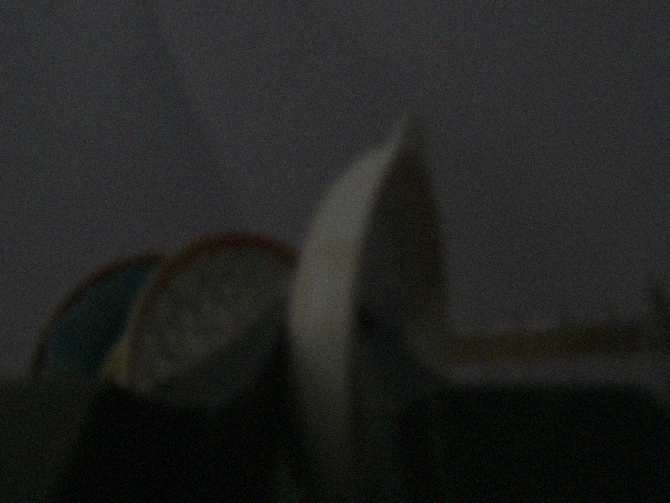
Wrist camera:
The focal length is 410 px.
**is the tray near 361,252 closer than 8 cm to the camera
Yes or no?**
No.

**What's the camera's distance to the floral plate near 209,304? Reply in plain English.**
The floral plate near 209,304 is at a depth of 27.9 cm.

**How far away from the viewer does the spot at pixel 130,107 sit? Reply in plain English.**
The distance between the lens and the spot at pixel 130,107 is 59.7 cm.

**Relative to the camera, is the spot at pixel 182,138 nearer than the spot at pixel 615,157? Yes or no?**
No.

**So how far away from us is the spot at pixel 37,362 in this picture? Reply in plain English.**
The spot at pixel 37,362 has a depth from the camera of 24.8 cm.

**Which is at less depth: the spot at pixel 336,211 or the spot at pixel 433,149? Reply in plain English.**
Of the spot at pixel 336,211 and the spot at pixel 433,149, the lower depth value goes to the spot at pixel 336,211.

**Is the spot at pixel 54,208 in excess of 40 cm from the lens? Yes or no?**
Yes.

